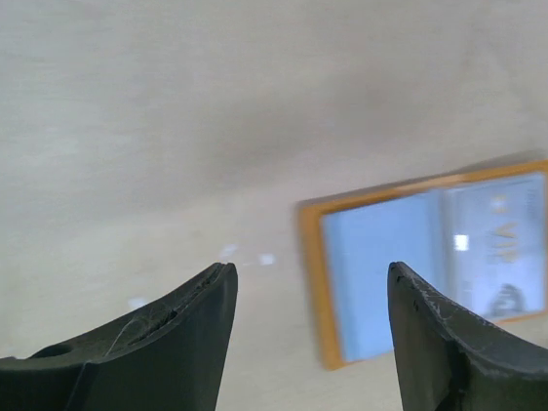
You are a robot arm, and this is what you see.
my fingertips and the pale blue credit card seen at (497, 217), less than 7 centimetres apart? True or false?

False.

